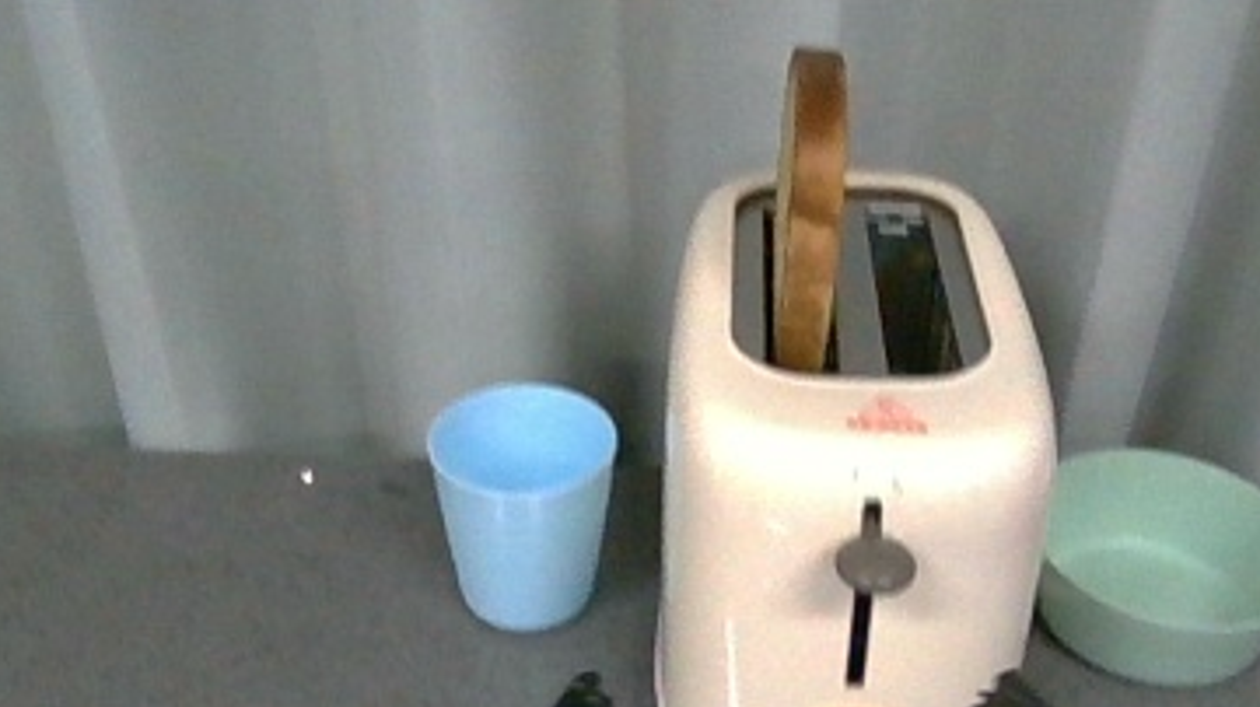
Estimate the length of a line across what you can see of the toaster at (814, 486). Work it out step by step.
True span ≈ 12.4 cm
Opposite edges: (666, 481), (1047, 496)
Apparent span = √((1047 - 666)² + (496 - 481)²) = 381 px
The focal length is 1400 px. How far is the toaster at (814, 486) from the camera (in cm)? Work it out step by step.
Distance = focal length · true span / apparent span = 1400 · 12.4 / 381 = 45.6 cm
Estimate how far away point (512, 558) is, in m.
0.573
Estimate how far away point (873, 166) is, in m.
0.630
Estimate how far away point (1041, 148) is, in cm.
61.8
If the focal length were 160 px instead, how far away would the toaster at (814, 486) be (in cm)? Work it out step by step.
Distance = focal length · true span / apparent span = 160 · 12.4 / 381 = 5.2 cm
